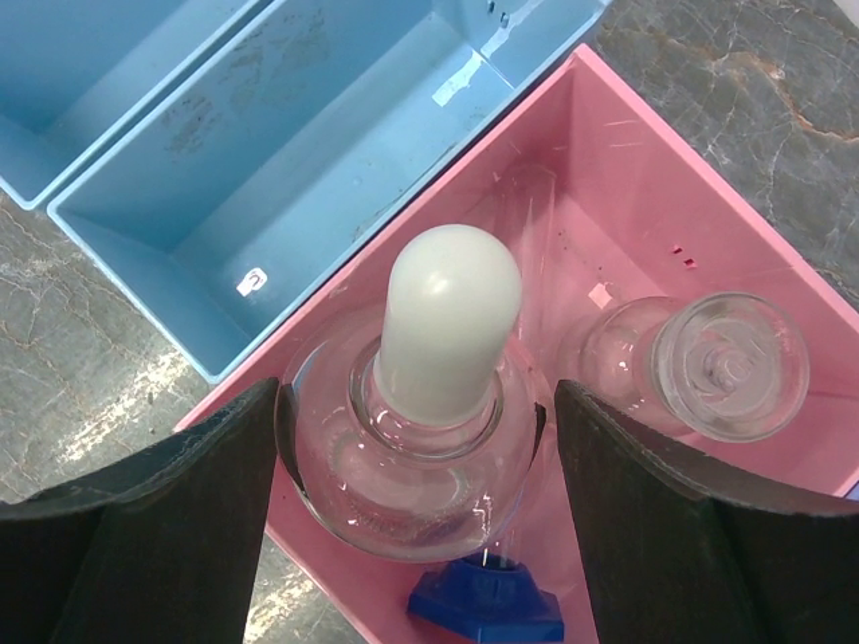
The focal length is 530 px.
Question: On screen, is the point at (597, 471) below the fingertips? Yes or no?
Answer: Yes.

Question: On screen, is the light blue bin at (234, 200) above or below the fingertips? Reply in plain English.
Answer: In the image, the light blue bin at (234, 200) is above the fingertips.

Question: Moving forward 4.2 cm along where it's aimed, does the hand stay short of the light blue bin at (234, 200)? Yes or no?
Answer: Yes.

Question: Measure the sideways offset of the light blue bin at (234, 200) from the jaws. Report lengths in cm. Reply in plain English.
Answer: To be in line with the light blue bin at (234, 200), the fingertips should slide 7.9 cm left.

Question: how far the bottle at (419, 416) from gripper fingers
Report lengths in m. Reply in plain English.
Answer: The gap between the jaw tips and the bottle at (419, 416) is about 0.037 m.

